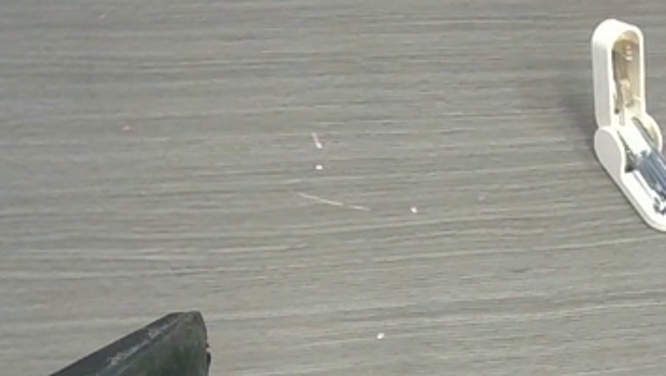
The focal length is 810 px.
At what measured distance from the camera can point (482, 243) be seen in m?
0.408

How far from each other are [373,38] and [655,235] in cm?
20.0

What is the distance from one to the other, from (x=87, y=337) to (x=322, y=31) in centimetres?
21.9

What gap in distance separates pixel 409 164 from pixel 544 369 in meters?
0.132

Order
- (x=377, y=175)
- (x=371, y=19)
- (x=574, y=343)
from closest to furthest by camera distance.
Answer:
1. (x=574, y=343)
2. (x=377, y=175)
3. (x=371, y=19)

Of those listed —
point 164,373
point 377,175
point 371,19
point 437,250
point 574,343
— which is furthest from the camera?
point 371,19

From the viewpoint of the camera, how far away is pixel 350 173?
1.425 ft

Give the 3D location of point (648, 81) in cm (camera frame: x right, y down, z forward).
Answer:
(18.7, -6.4, 46.5)

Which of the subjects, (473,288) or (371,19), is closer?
(473,288)

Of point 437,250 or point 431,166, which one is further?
point 431,166

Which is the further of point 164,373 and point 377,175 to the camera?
point 377,175

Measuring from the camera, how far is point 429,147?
442 mm

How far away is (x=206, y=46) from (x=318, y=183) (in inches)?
4.54

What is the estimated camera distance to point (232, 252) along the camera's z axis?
41.0 cm

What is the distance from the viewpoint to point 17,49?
48.7 cm

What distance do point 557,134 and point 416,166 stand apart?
0.273 feet

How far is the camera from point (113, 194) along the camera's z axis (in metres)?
0.431

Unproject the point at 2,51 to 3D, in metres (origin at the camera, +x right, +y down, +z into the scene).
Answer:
(-0.180, -0.075, 0.486)

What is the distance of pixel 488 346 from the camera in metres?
0.377

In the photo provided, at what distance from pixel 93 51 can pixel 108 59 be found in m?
0.011

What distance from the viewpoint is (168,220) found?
422 mm

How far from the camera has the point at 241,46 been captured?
48.6 cm

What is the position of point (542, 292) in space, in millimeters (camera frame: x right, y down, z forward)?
(104, 52, 392)
